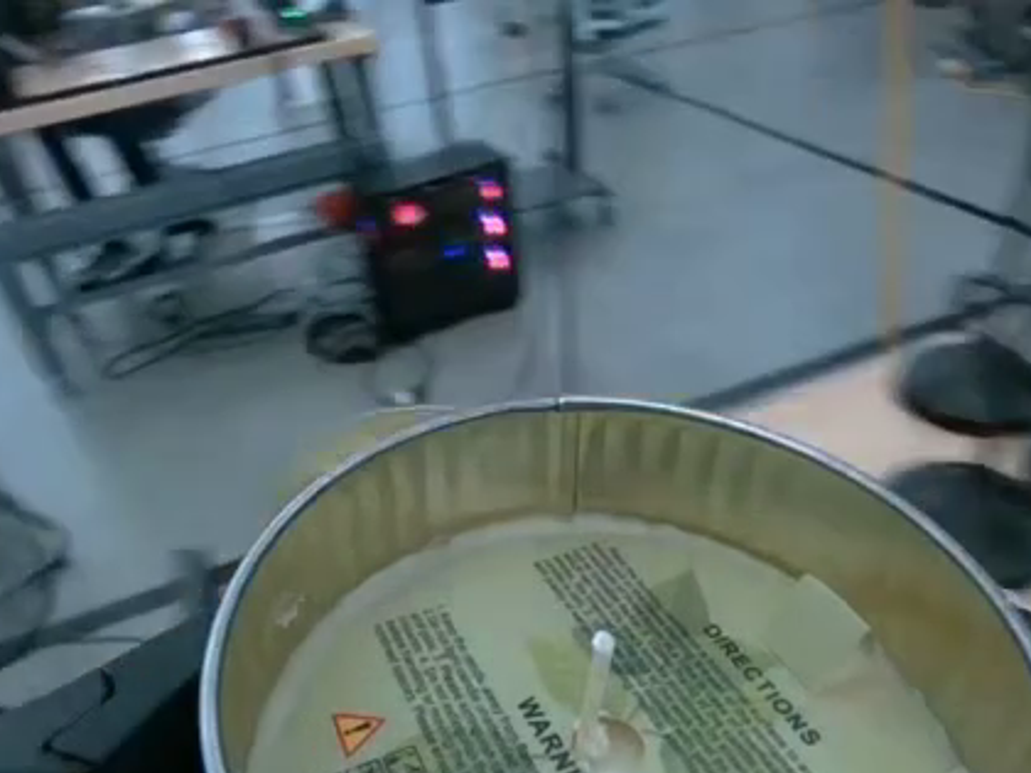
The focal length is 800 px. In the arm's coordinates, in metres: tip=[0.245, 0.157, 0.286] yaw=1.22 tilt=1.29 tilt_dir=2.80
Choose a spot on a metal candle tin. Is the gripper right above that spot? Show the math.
Metal candle tin: at (641, 663)
Where the gripper would land: (572, 589)
Error right in the image ≈ 0.007 m
Error up in the image ≈ -0.013 m
Image right, in the arm's axes = (cos(yaw), sin(yaw)) = (cos(1.22), sin(1.22)) = (0.344, 0.939)
Image up, in the arm's axes = (-sin(yaw), cos(yaw)) = (-0.939, 0.344)
Move = error right × image right + error up × image up = 0.007 × (0.344, 0.939) + (-0.013) × (-0.939, 0.344) = (0.015, 0.002) m
Goal = tip + move = (0.245, 0.157) + (0.015, 0.002) = (0.260, 0.159) m
Length of the move = √(0.015² + 0.002²) = 0.015 m
Lined up (within 0.02 m)? 0.015 < 0.02, so yes
